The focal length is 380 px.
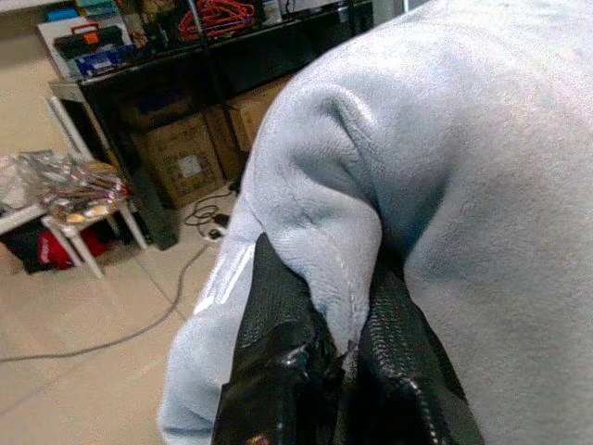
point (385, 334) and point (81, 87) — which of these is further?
point (81, 87)

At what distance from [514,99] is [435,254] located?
0.033 metres

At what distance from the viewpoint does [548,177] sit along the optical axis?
6.6 cm

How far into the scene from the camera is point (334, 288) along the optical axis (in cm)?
6.4

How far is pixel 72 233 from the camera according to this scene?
1.316 metres

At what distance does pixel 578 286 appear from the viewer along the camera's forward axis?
0.070 metres

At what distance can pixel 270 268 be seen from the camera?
73mm

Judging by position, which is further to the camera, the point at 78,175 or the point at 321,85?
the point at 78,175

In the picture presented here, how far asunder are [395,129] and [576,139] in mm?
32

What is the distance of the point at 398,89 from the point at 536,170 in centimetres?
2.9

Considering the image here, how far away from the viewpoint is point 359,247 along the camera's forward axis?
69mm

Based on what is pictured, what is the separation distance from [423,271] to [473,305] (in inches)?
0.46

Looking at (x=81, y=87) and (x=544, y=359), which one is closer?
(x=544, y=359)

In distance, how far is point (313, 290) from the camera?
0.215ft

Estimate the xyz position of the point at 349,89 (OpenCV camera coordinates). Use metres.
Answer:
(0.010, -0.026, 0.075)

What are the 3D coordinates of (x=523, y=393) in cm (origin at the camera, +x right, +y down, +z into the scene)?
(4.3, 3.4, 7.3)

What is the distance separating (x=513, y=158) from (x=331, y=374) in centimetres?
4.9

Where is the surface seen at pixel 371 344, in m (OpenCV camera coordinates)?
(0.012, 0.020, 0.061)

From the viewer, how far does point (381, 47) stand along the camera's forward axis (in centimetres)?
8.0

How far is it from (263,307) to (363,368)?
19mm

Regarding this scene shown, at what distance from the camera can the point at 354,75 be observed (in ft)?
0.249
